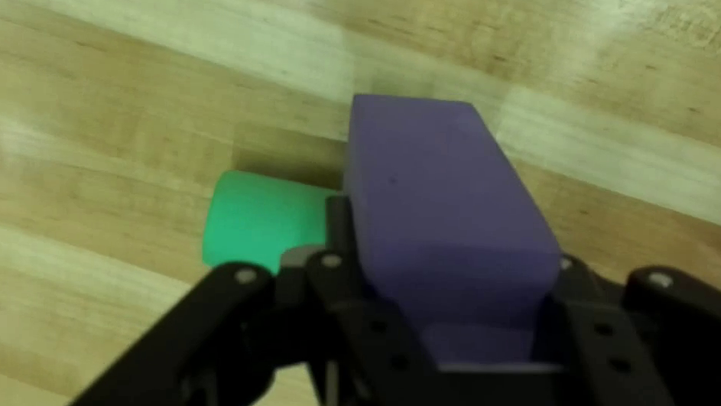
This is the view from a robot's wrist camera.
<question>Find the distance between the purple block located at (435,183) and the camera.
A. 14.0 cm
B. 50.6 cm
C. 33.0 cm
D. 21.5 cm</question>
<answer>A.</answer>
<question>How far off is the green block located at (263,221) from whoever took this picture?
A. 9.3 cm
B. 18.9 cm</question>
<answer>B.</answer>
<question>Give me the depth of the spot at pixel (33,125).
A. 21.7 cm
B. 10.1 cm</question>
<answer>A.</answer>
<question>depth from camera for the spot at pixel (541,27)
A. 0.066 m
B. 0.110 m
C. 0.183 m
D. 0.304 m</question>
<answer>C.</answer>
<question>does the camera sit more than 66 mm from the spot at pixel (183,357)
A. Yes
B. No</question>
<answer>A.</answer>
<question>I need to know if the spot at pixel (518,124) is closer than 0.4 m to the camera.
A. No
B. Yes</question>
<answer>B.</answer>
